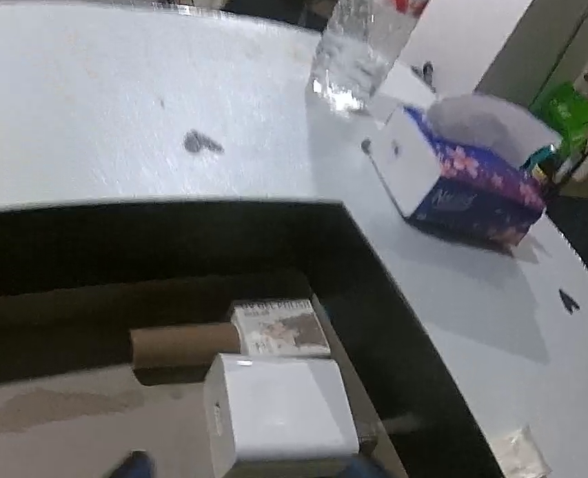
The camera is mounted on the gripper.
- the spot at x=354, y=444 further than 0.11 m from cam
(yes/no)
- Yes.
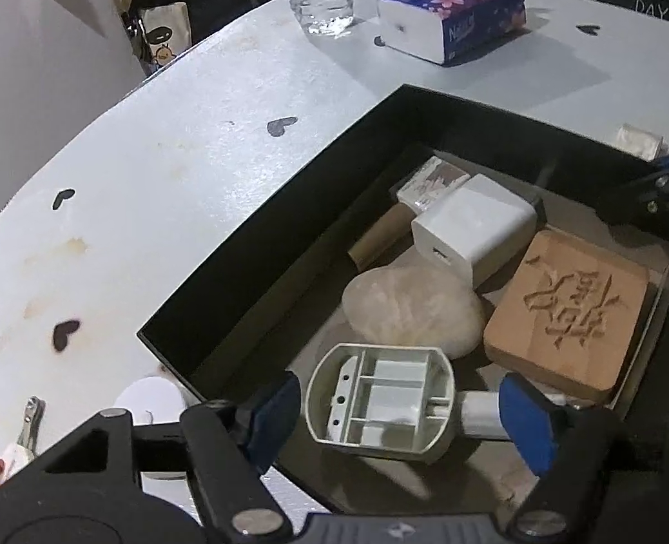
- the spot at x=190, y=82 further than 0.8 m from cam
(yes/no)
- No.
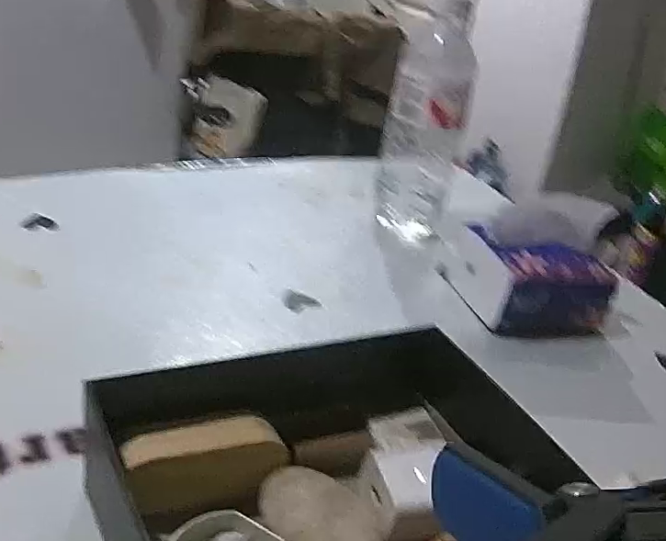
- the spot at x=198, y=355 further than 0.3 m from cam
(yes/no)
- Yes.
